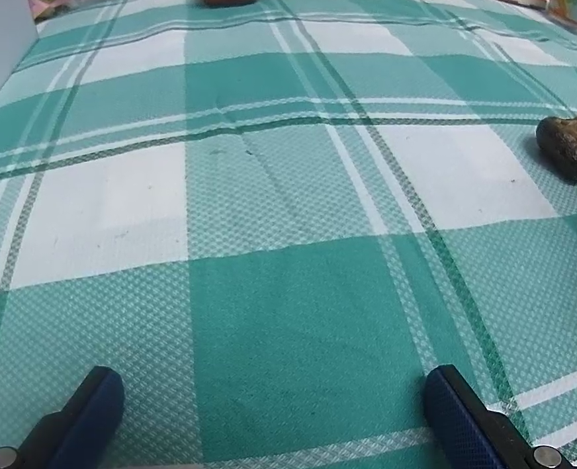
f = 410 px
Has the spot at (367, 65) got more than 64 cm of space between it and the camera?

no

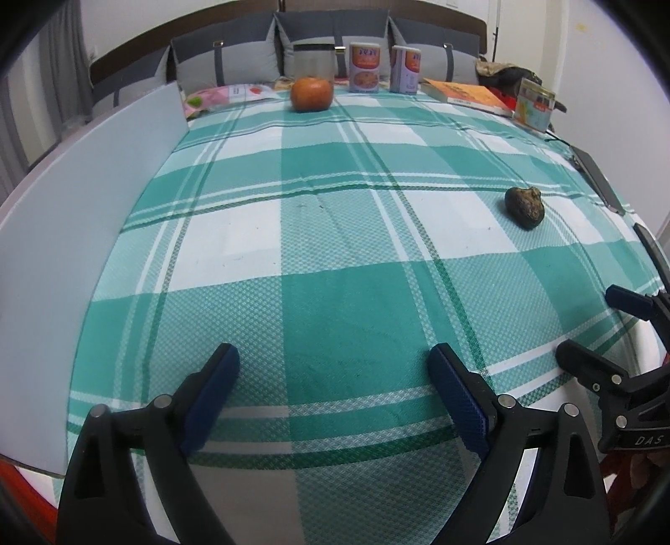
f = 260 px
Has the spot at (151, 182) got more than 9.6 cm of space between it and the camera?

yes

